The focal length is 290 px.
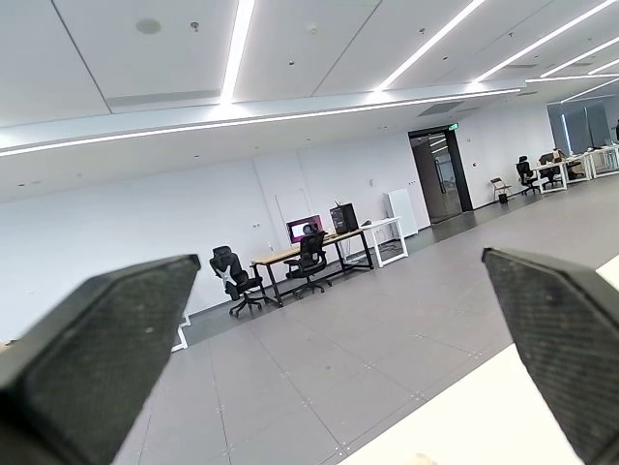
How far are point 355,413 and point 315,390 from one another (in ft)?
1.11

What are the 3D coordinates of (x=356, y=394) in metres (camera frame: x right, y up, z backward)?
(0.157, -0.809, -1.606)

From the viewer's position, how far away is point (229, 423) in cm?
166.3

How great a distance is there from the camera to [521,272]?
72mm

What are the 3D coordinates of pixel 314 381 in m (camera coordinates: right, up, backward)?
(-0.081, -0.845, -1.844)

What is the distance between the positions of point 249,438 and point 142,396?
1771mm

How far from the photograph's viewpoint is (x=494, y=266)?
85mm

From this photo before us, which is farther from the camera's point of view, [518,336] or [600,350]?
[518,336]

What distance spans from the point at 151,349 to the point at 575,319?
0.297ft

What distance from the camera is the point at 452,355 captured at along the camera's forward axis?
5.625 ft

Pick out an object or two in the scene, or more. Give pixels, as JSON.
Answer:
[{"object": "office", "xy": [319, 242]}]

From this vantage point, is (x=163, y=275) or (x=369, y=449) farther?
(x=369, y=449)

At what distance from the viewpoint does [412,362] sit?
5.716 feet

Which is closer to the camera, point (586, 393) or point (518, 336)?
point (586, 393)

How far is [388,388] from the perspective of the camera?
158.1cm

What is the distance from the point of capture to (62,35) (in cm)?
188.6

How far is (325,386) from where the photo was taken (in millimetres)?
1754

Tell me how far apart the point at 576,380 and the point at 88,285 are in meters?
0.10
